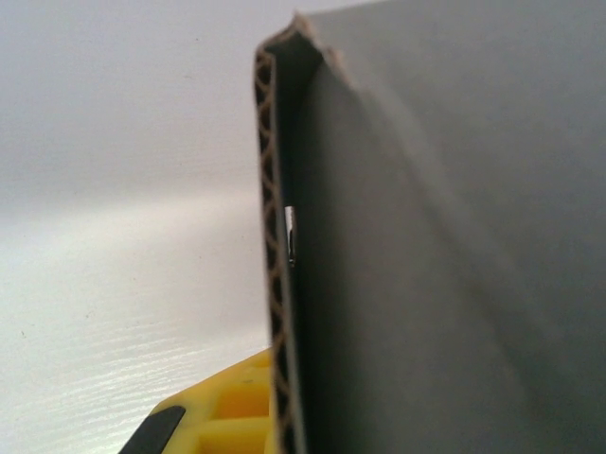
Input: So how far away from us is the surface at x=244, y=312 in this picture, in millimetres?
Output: 213 millimetres
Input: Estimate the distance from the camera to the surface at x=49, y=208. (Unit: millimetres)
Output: 181 millimetres
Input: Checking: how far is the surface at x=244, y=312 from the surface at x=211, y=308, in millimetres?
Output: 19 millimetres
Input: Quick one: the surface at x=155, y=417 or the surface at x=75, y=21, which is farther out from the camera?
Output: The surface at x=75, y=21
